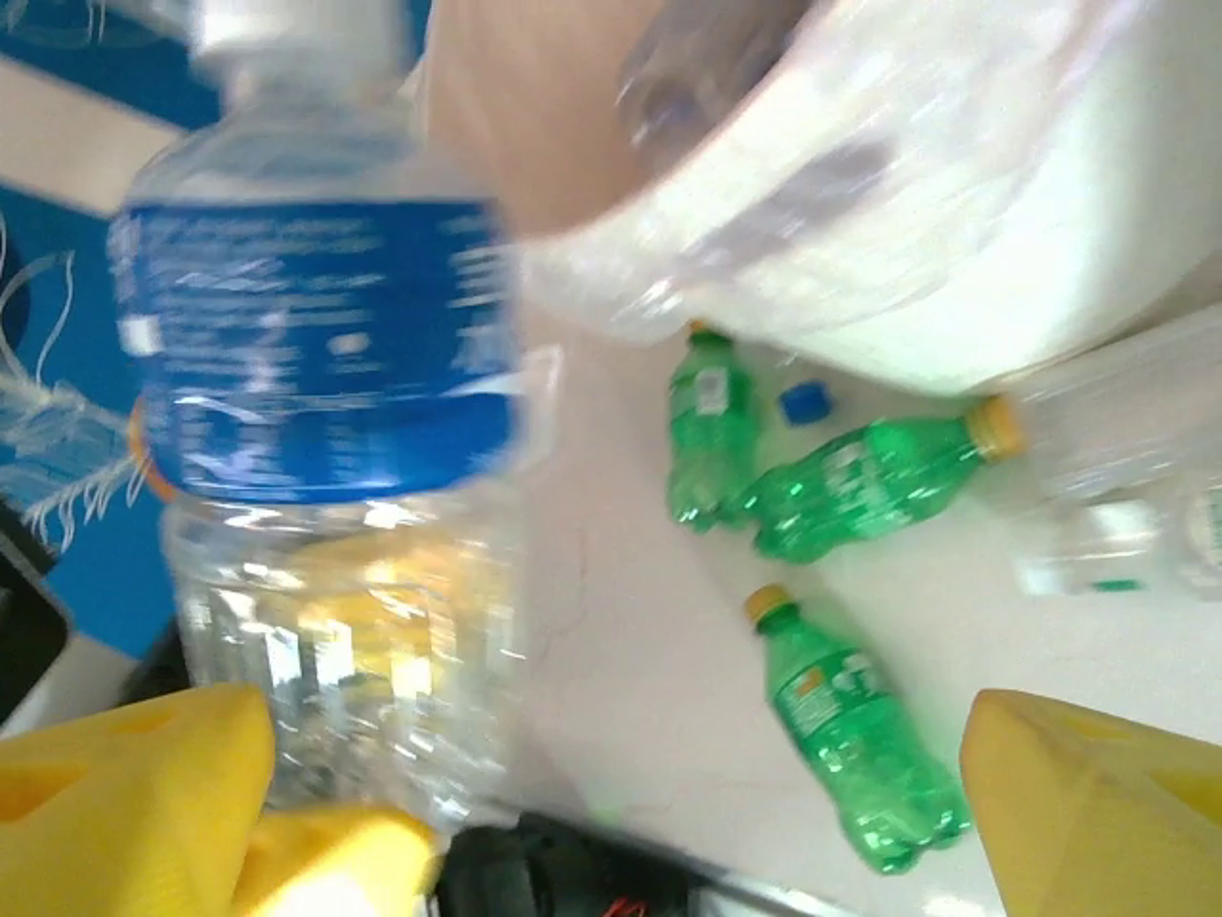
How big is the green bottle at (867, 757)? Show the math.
Real size: about 15.5 cm
Endpoints: (758, 593), (928, 848)
Size in the image = sqrt((928 - 758)^2 + (848 - 593)^2) = 306 px
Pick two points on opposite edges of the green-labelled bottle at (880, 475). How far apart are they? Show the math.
Real size: about 5.6 cm
Endpoints: (863, 429), (901, 527)
Size in the image = sqrt((901 - 863)^2 + (527 - 429)^2) = 105 px
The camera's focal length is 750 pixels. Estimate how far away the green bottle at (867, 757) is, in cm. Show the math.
Distance = focal length * real size / size in the image = 750 * 15.5 / 306 = 38.0 cm
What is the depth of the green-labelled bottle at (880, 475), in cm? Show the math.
Distance = focal length * real size / size in the image = 750 * 5.6 / 105 = 40.0 cm
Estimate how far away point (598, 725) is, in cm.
59.7
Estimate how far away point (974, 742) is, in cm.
9.2
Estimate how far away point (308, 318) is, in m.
0.108
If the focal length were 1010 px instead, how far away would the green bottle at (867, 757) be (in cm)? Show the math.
Distance = focal length * real size / size in the image = 1010 * 15.5 / 306 = 51.2 cm
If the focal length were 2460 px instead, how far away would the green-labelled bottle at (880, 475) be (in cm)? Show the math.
Distance = focal length * real size / size in the image = 2460 * 5.6 / 105 = 131.2 cm
